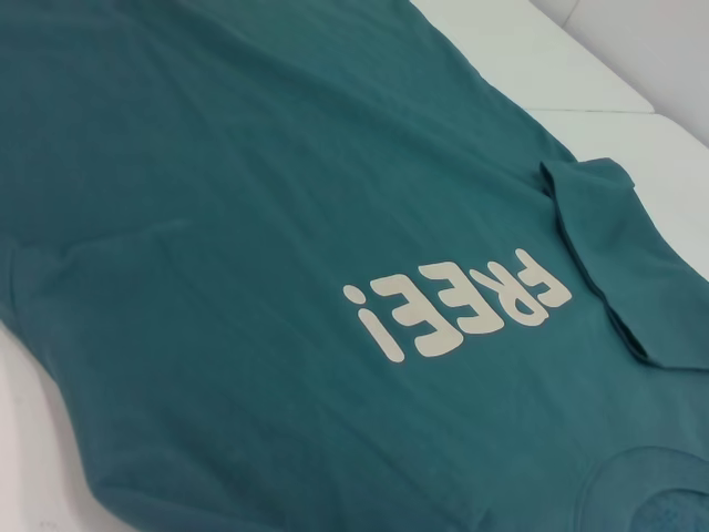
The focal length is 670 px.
<question>Estimate the camera's range to the surface at (374, 279). I need it in mm. Digits only.</question>
<answer>358</answer>
<question>What's the spatial distance between the surface at (108, 246) and the surface at (205, 167) in mm? Digits only.</question>
<answer>92</answer>
<question>Of the surface at (514, 427) and the surface at (370, 234), is the latter farther from the camera? True or false?</question>
<answer>True.</answer>
<question>What's the distance from my viewpoint to the surface at (205, 167) in mm? Digits only.</question>
<answer>366</answer>
